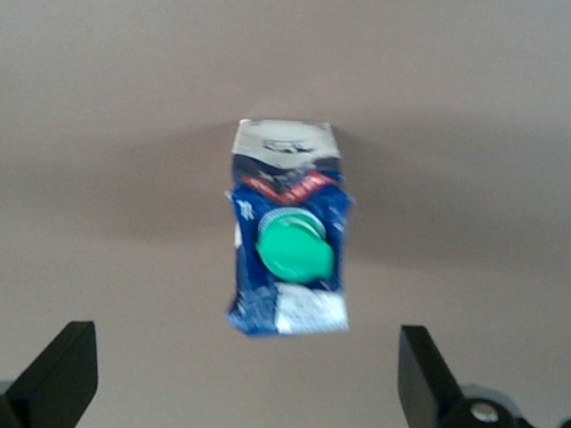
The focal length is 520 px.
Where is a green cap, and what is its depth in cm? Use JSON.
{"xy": [293, 249], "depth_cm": 25.0}
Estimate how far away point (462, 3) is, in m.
0.405
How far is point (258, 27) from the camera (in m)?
0.411
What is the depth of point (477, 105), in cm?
42.6
